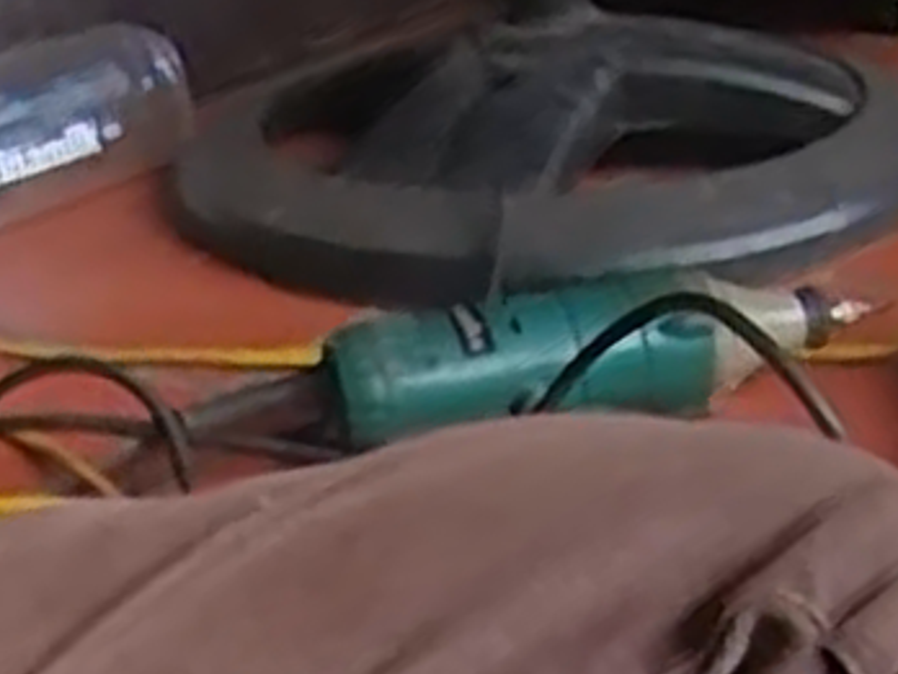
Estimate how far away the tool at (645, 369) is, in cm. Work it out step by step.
Edges: (320, 366), (867, 310)
Real size parallel to the image plane ≈ 20.6 cm
Size in pixels = √((867 − 320)² + (366 − 310)²) = 550 px
Focal length ≈ 1830 px
Distance = focal length × real size / size in pixels = 1830 × 20.6 / 550 = 68.5 cm
